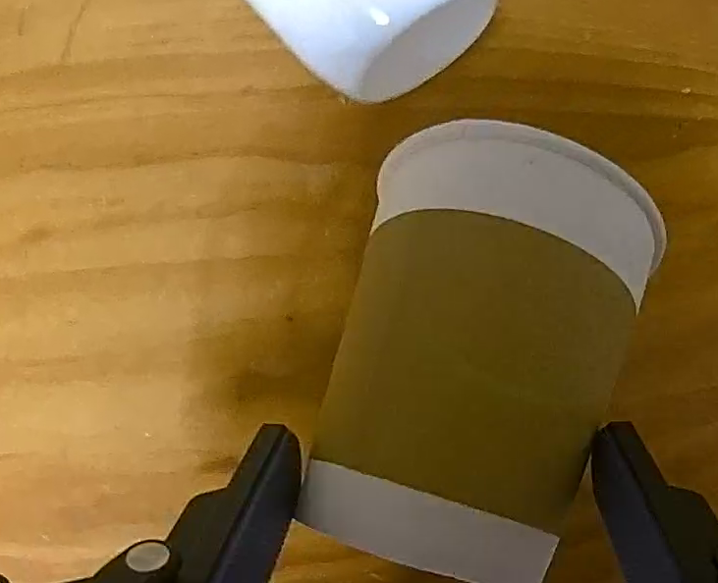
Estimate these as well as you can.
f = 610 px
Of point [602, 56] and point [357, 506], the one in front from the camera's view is point [357, 506].
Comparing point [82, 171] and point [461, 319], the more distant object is point [82, 171].
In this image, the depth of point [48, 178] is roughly 17.2 cm.
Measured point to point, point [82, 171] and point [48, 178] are 1.2 cm apart.
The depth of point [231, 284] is 16.9 cm.
